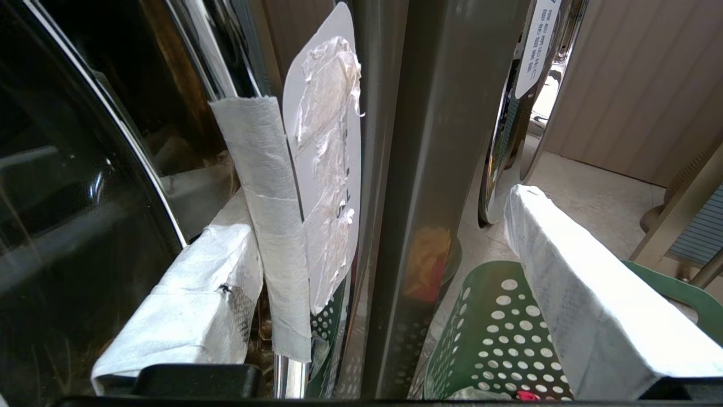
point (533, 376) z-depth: 0.473 m.
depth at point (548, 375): 0.463 m.
